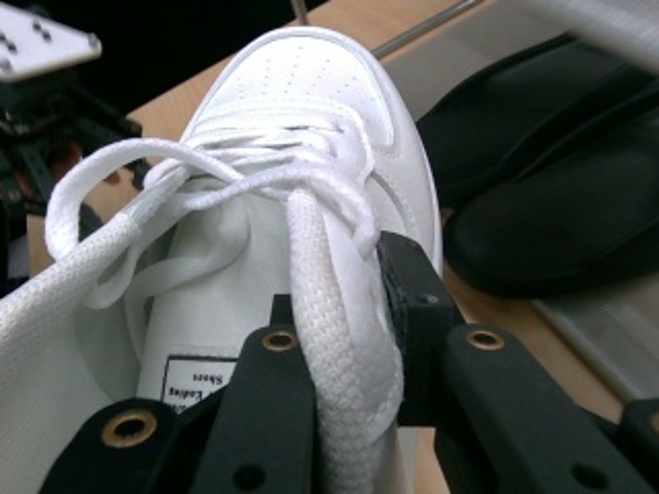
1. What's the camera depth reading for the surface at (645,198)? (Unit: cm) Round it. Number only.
29
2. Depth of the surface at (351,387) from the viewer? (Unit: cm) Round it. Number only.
7
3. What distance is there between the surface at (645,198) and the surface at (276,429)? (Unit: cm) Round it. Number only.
31
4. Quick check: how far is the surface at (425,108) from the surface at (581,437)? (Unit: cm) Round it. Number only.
40
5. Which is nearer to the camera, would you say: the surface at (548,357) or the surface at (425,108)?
surface at (548,357)
